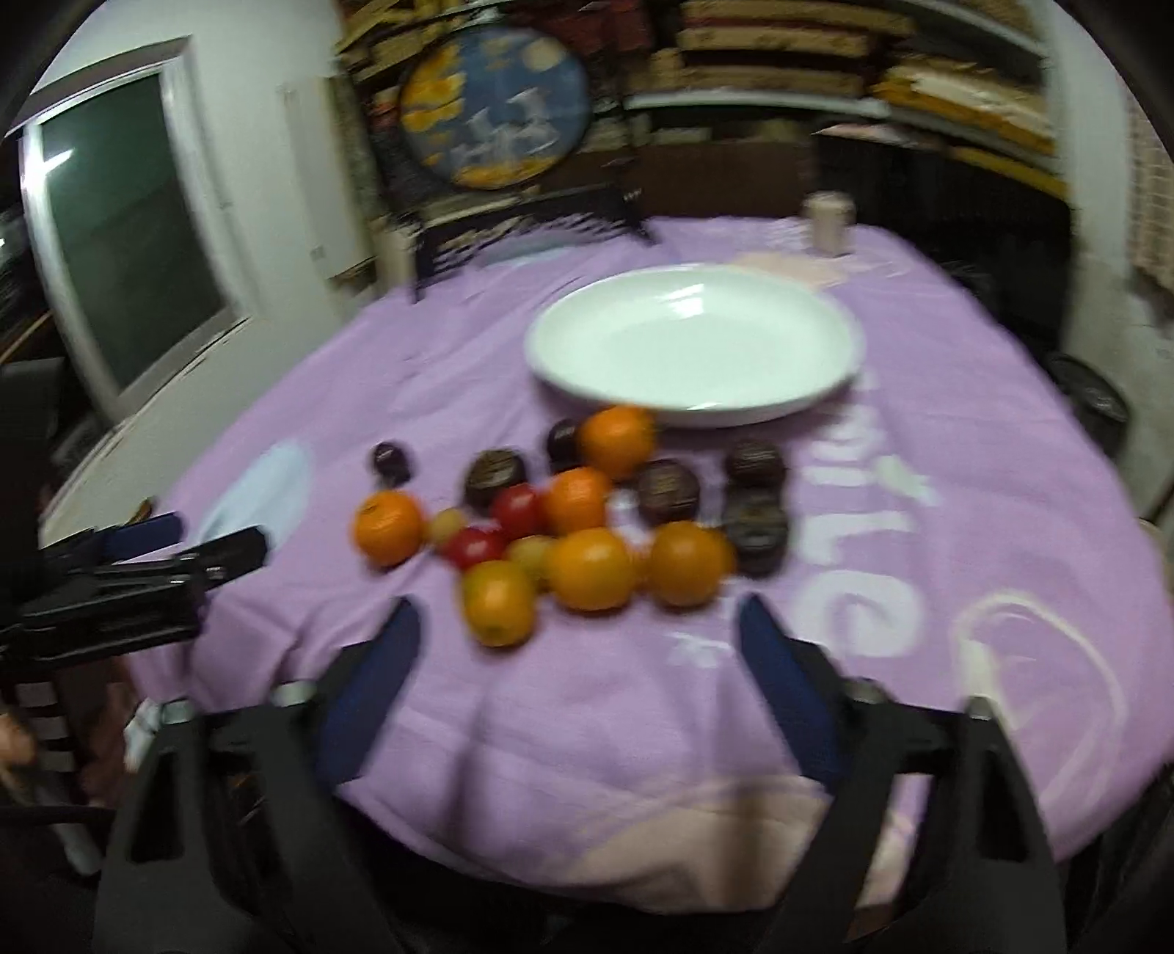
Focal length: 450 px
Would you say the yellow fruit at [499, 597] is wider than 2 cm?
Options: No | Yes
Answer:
Yes
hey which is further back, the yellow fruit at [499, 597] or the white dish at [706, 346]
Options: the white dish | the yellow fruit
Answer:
the white dish
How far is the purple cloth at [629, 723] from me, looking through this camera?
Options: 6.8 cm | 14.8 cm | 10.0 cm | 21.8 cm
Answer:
14.8 cm
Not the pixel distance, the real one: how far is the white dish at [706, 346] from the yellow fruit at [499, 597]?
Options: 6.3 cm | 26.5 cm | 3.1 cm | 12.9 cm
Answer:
26.5 cm
